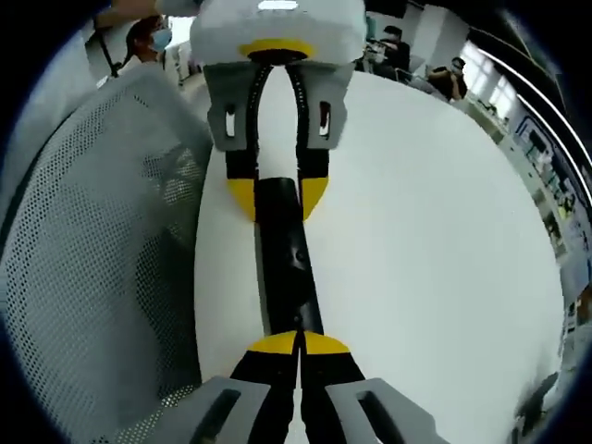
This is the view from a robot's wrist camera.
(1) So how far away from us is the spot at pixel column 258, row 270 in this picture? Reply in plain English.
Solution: The camera is separated from the spot at pixel column 258, row 270 by 160 millimetres.
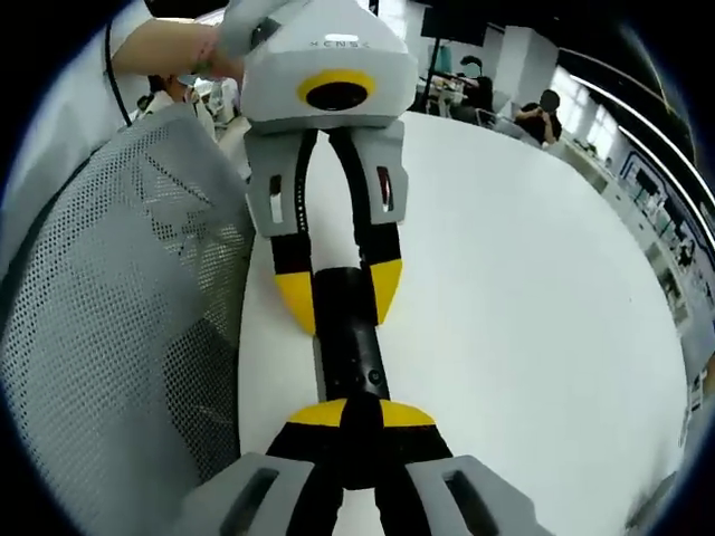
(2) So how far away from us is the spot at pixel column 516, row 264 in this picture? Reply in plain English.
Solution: The camera is separated from the spot at pixel column 516, row 264 by 224 millimetres.
